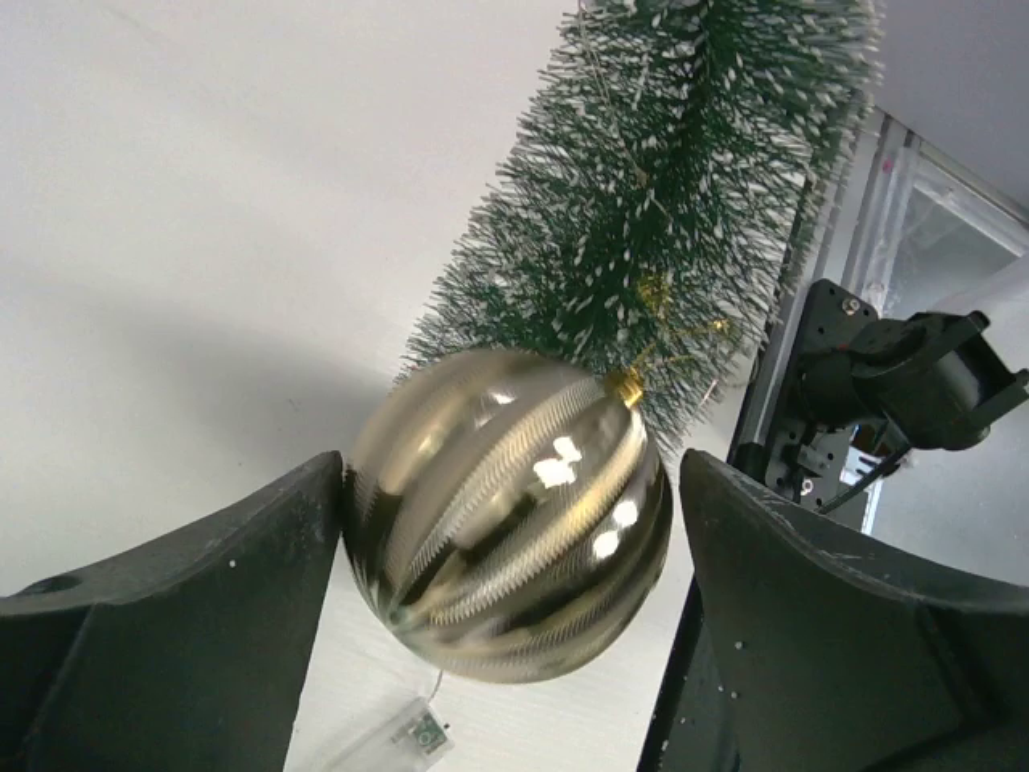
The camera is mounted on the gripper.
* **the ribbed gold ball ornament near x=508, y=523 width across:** 2.7 inches
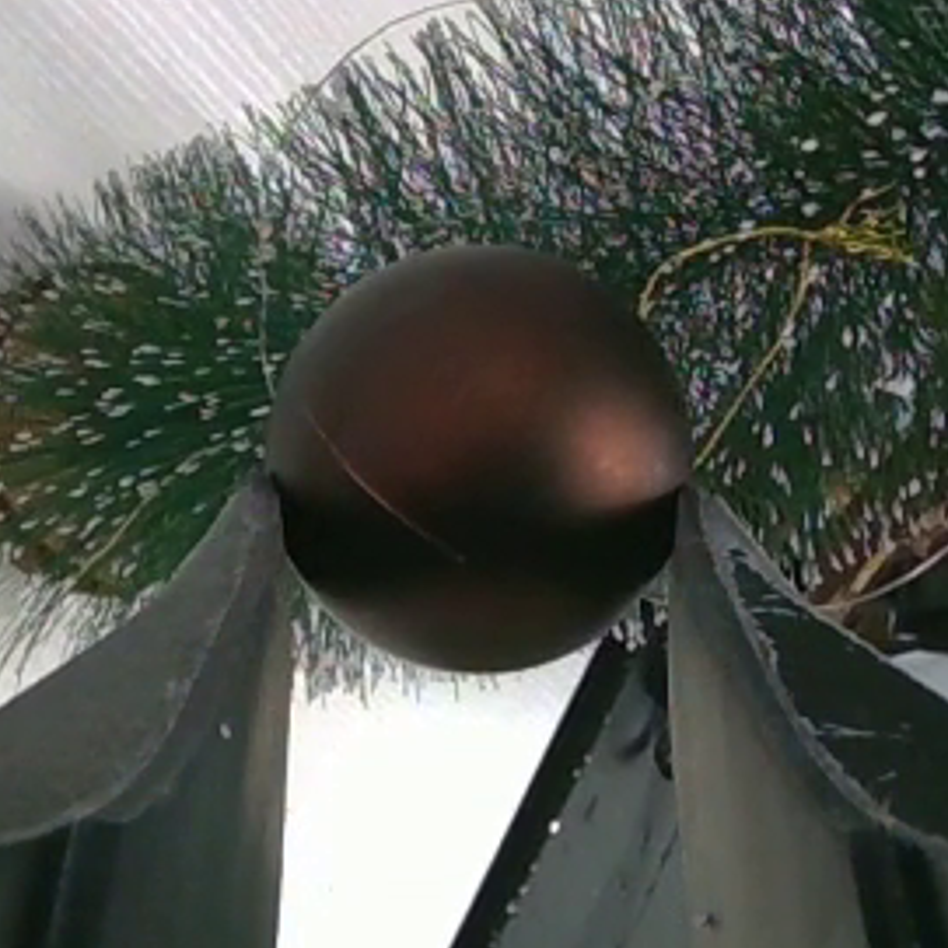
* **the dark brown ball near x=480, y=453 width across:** 1.8 inches
